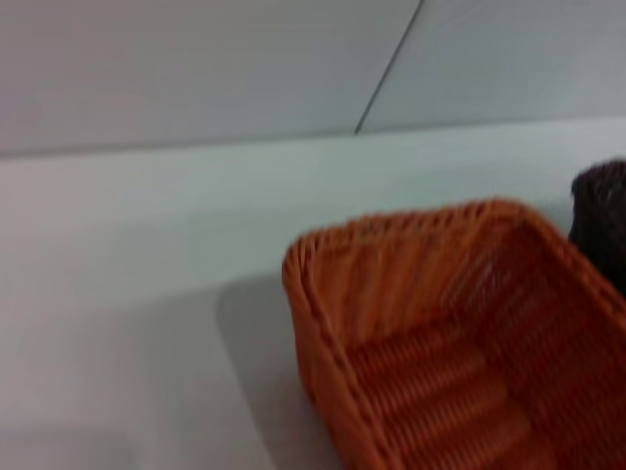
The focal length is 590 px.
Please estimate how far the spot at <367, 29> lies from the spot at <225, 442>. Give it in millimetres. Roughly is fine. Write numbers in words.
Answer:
Three hundred seventy-six millimetres
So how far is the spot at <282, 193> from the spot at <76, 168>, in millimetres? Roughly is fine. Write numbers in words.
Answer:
One hundred eighty-seven millimetres
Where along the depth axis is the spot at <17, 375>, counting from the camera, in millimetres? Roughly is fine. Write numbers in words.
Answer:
Three hundred eighty-nine millimetres
